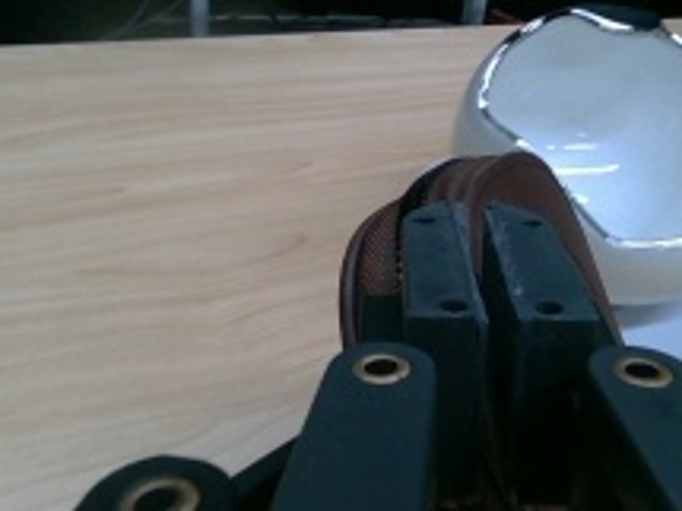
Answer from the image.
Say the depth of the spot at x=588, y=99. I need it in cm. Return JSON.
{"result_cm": 32.2}
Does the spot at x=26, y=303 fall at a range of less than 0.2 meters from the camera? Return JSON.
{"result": false}
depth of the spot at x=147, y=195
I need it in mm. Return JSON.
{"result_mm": 350}
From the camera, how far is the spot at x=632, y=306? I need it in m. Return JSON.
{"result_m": 0.296}
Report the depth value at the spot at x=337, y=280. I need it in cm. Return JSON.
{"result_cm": 31.4}
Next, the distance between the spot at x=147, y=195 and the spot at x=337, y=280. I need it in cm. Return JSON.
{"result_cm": 10.9}
